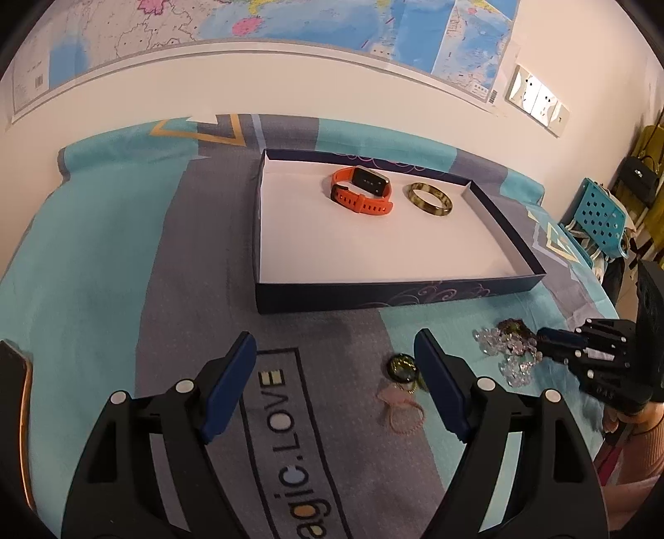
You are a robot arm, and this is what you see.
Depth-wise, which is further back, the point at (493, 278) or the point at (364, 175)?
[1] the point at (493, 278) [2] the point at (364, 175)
[2] the point at (364, 175)
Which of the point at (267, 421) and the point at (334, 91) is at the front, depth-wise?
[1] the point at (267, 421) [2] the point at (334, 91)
[1] the point at (267, 421)
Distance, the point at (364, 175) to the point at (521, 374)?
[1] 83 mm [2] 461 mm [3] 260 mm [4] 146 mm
[3] 260 mm
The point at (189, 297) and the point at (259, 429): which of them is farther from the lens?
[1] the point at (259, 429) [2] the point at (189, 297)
[2] the point at (189, 297)
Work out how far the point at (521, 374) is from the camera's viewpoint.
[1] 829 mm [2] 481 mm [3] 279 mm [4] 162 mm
[4] 162 mm
